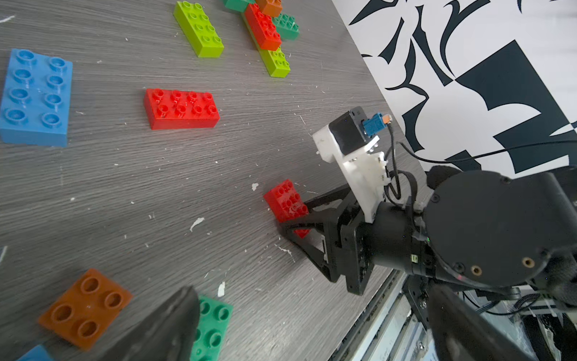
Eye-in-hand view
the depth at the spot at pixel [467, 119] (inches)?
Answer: 23.5 in from the camera.
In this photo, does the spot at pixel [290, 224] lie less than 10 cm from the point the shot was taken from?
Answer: no
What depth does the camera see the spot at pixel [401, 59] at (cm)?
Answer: 67.1 cm.
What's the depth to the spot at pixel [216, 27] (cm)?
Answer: Around 35.7 cm.
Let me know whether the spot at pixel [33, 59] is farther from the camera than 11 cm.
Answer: yes
